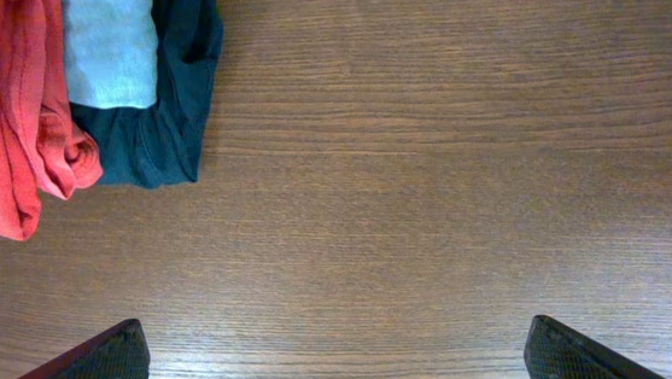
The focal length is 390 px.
Input: Camera distance of the navy garment at (165, 115), in centimeters?
Output: 24.5
Input: Is distance camera to the light grey garment at (111, 42) smaller than 30 centimetres?
Output: yes
Input: If I'm looking through this camera, how far away is the point at (232, 289), in centimeters?
Output: 27.9
Input: Tell me if the point at (5, 361) is beyond 10 centimetres from the camera.
Output: yes
Input: More than 57 centimetres between the camera and the point at (589, 101)?
Output: no
Input: what is distance of the point at (475, 210) to the camera
(Unit: centimeters)
Output: 25.0
